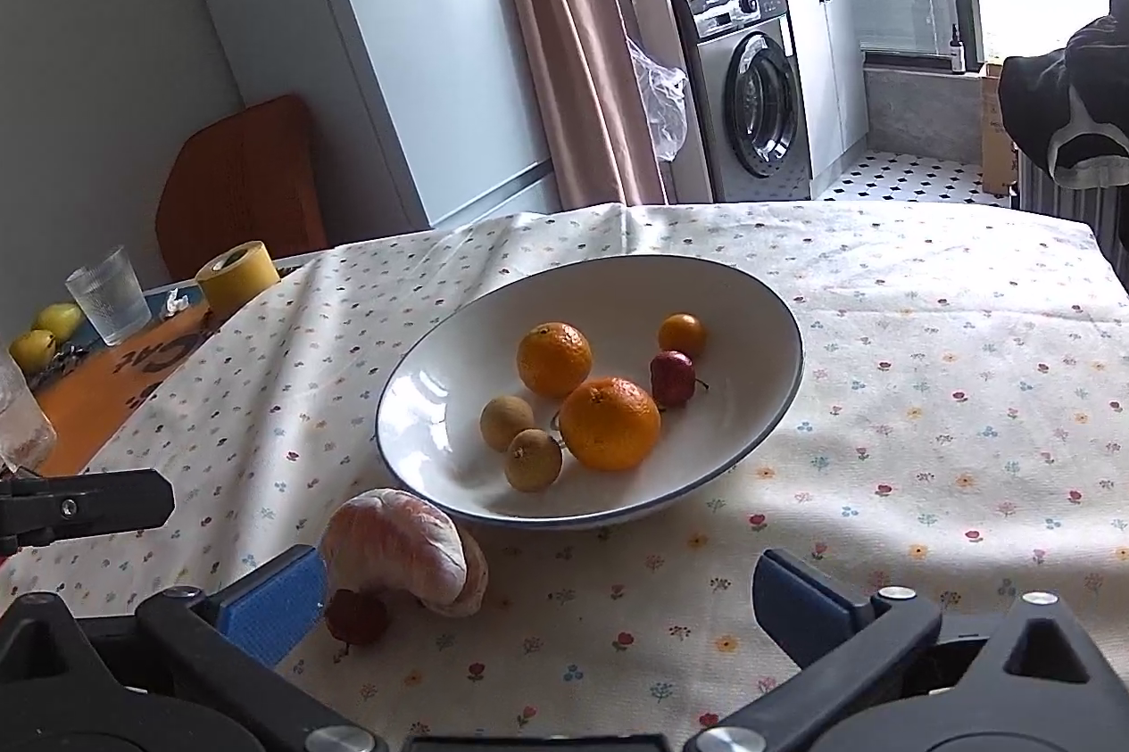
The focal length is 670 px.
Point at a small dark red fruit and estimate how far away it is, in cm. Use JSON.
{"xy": [358, 613], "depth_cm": 25.5}
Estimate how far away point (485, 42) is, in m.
1.119
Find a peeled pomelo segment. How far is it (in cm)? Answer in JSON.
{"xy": [402, 549], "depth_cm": 24.4}
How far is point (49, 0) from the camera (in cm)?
91.5
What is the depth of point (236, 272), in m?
0.605
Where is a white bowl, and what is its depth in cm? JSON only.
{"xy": [767, 328], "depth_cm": 31.1}
